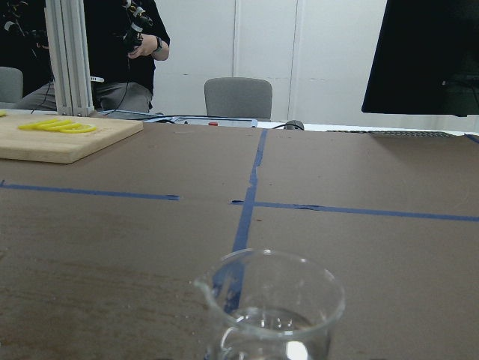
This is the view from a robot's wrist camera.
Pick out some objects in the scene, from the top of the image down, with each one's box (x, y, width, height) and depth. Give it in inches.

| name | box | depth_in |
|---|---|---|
| black monitor | [361, 0, 118, 116] | 28.7 |
| gray chair | [204, 77, 68, 44] | 84.3 |
| wooden cutting board | [0, 113, 143, 51] | 18.3 |
| yellow ring | [59, 125, 38, 9] | 22.0 |
| clear glass beaker | [194, 249, 151, 111] | 8.0 |

